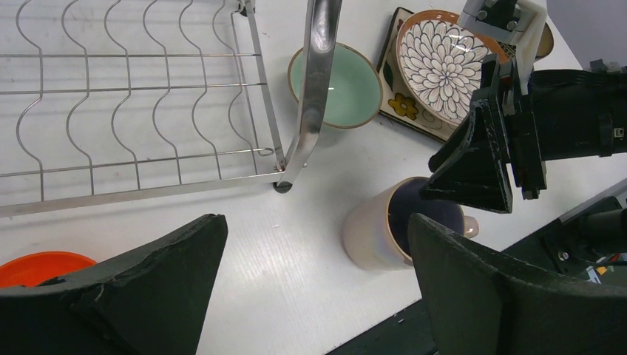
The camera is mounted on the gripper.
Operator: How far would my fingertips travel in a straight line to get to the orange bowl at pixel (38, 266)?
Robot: I'd put it at 10.6 inches.
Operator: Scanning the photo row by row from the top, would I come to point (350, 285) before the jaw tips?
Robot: No.
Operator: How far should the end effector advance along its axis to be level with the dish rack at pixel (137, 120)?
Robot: The dish rack: 8.1 inches.
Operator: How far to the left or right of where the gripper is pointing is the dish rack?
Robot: My estimate is 8.2 inches to the left.
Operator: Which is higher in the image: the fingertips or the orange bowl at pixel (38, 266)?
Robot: In the image, the fingertips appear higher than the orange bowl at pixel (38, 266).
